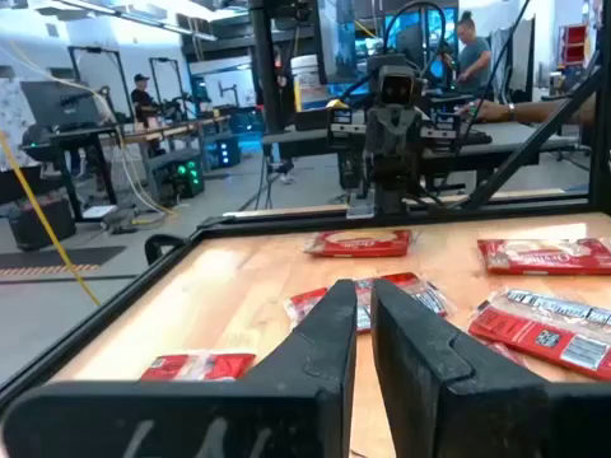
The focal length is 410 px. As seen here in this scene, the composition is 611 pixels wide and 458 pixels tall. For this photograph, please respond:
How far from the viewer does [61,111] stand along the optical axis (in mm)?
4197

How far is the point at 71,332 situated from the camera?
1.586 ft

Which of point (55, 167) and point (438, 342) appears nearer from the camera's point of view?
point (438, 342)

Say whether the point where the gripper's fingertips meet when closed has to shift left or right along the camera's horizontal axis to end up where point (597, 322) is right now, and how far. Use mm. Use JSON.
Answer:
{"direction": "right", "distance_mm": 256}

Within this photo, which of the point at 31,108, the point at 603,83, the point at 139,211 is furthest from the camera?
the point at 139,211

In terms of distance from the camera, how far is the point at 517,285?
0.478 m

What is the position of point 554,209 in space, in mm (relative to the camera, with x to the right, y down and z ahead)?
(435, -34, 693)

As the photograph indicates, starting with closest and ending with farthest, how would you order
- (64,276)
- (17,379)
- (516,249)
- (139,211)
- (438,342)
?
(438,342) < (17,379) < (516,249) < (64,276) < (139,211)

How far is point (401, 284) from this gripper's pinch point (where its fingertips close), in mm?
399

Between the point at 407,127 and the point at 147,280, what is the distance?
42.9cm

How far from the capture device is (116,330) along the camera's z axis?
51.0 centimetres

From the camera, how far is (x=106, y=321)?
0.521m

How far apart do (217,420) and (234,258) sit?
659mm

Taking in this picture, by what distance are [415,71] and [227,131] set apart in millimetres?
5354

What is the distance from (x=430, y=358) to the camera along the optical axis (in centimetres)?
6.5

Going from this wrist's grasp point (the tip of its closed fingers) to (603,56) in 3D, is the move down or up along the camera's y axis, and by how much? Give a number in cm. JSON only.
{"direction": "up", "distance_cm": 28.6}

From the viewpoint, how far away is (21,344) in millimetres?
2226

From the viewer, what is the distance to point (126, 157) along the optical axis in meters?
4.689

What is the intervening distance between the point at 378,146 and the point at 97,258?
340.3cm

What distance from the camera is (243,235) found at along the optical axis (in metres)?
0.797

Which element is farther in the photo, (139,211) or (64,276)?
(139,211)

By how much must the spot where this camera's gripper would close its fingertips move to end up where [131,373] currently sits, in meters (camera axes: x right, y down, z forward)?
(-0.189, 0.124, 0.311)

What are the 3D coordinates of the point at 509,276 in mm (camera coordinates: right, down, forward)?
(256, 60, 500)

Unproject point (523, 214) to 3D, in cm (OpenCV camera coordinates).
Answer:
(38.4, -2.6, 70.3)

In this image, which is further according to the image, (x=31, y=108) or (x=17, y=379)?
(x=31, y=108)

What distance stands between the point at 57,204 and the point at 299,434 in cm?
463.5

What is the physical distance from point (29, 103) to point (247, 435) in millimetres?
4903
